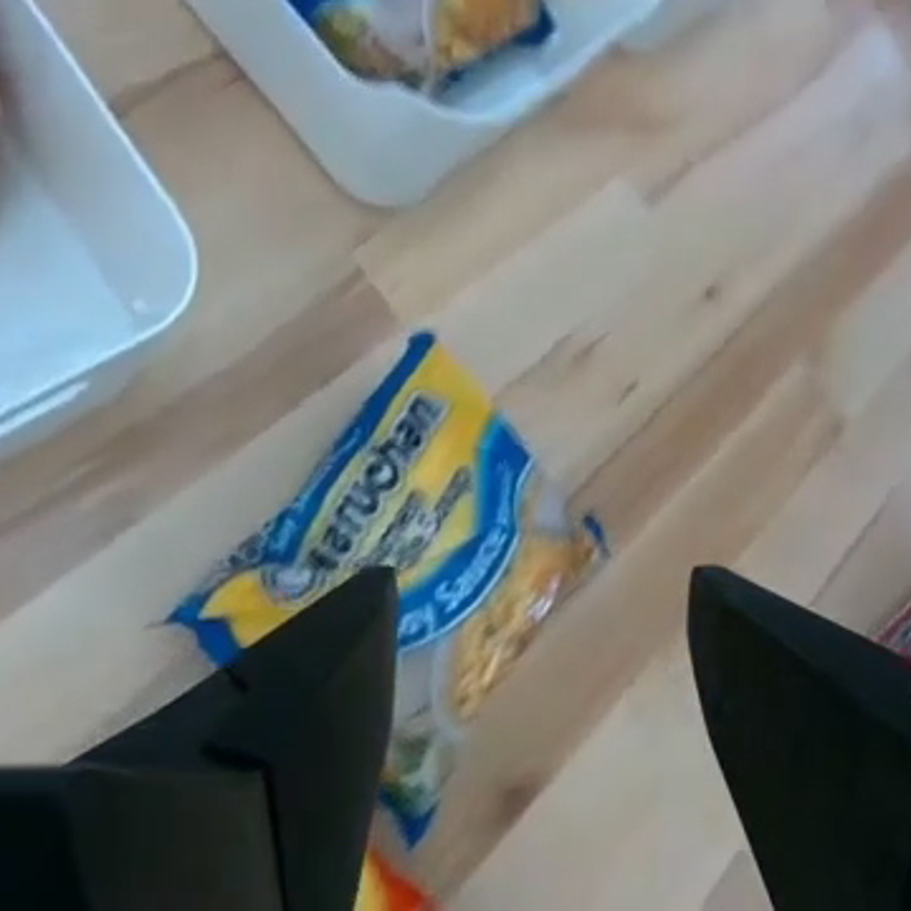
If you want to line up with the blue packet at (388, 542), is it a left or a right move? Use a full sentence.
Horizontally, the blue packet at (388, 542) is offset from the gripper to the left.

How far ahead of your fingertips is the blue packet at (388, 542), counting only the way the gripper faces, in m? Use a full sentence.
The approach depth from the fingertips to the blue packet at (388, 542) is about 0.151m.

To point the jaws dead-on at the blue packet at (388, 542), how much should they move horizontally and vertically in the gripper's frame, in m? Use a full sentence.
To line the gripper up with the blue packet at (388, 542) in its own frame, it should move 0.037m left and 0.062m down.

